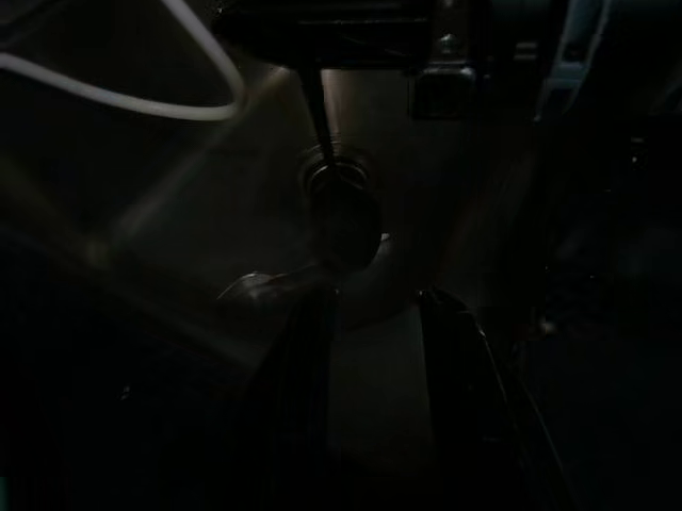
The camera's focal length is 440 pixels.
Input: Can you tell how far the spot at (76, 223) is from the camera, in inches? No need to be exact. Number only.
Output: 14
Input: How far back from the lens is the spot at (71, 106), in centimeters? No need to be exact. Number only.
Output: 35
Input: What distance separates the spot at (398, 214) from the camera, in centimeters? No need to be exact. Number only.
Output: 45
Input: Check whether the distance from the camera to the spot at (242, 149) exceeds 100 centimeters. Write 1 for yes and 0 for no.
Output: 0
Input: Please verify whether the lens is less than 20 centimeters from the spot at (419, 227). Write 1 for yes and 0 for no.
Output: 0
